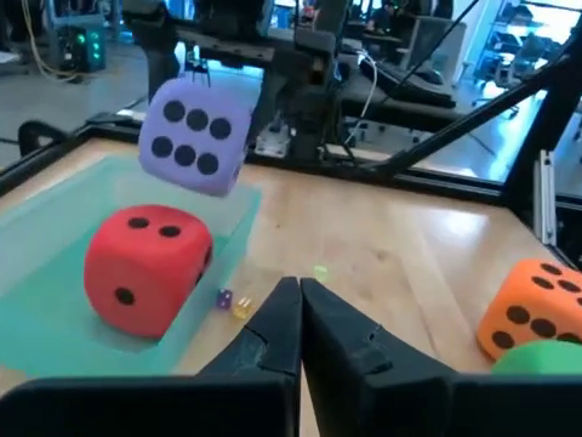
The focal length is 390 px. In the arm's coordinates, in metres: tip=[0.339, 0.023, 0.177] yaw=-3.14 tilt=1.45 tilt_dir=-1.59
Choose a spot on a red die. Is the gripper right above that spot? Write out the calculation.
Red die: pixel (149, 254)
Going straight down, the gripper lands: below the image
Error right in the image ≈ -0.078 m
Error up in the image ≈ 0.151 m
Image right, in the arm's axes = (cos(yaw), sin(yaw)) = (cos(-3.14), sin(-3.14)) = (-1.000, -0.002)
Image up, in the arm's axes = (-sin(yaw), cos(yaw)) = (0.002, -1.000)
Move = error right · image right + error up · image up = -0.078 · (-1.000, -0.002) + 0.151 · (0.002, -1.000) = (0.078, -0.151) m
Goal = tip + move = (0.339, 0.023) + (0.078, -0.151) = (0.417, -0.128) m
Distance to move = √(0.078² + (-0.151)²) = 0.170 m
Lined up (within 0.02 m)? 0.170 ≥ 0.02, so no
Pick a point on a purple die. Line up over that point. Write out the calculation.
Purple die: pixel (198, 119)
Going straight down, the gripper lands: below the image
Error right in the image ≈ -0.059 m
Error up in the image ≈ 0.219 m
Image right, in the arm's axes = (cos(yaw), sin(yaw)) = (cos(-3.14), sin(-3.14)) = (-1.000, -0.002)
Image up, in the arm's axes = (-sin(yaw), cos(yaw)) = (0.002, -1.000)
Move = error right · image right + error up · image up = -0.059 · (-1.000, -0.002) + 0.219 · (0.002, -1.000) = (0.059, -0.219) m
Goal = tip + move = (0.339, 0.023) + (0.059, -0.219) = (0.398, -0.196) m
Distance to move = √(0.059² + (-0.219)²) = 0.227 m
Lined up already (within 0.02 m)? 0.227 ≥ 0.02, so no
